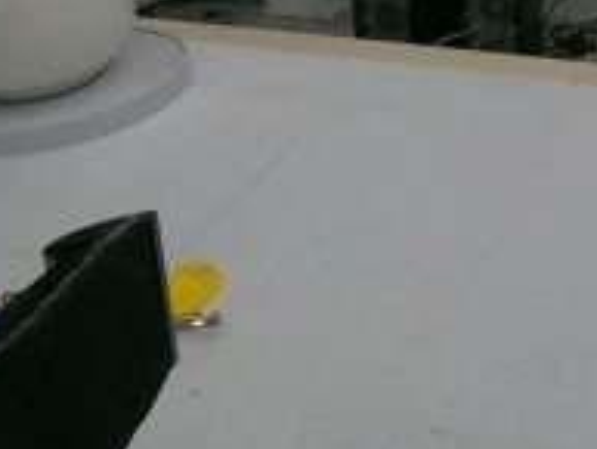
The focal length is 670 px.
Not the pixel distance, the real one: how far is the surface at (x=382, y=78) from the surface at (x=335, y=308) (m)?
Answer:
0.208 m
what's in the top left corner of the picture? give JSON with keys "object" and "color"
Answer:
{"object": "rounded base of a pot or bowl-like container sitting on a round plate", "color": "white or light grey"}
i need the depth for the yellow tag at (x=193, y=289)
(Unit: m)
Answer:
0.278 m
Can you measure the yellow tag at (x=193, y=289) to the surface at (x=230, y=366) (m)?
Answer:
0.045 m
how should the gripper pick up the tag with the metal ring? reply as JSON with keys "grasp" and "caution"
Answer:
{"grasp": "pinch the flat tag across its edges, or hook the ring", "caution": "it lies low on the table, so come down slowly and avoid pressing into the surface"}
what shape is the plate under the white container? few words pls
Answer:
round, flat disc
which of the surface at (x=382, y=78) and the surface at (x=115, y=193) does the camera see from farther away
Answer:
the surface at (x=382, y=78)
